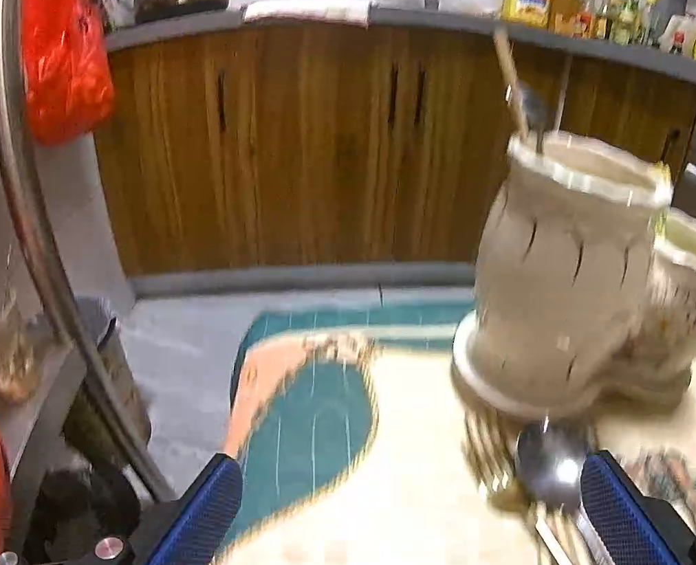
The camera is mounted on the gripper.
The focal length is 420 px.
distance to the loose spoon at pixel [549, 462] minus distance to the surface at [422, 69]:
-72 centimetres
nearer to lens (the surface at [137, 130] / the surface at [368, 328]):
the surface at [368, 328]
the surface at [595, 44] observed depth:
72 centimetres
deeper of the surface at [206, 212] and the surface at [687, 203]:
the surface at [206, 212]
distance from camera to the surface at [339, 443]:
22 centimetres
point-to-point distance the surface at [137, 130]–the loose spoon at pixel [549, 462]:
111 centimetres
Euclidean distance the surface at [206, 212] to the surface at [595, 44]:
103 centimetres
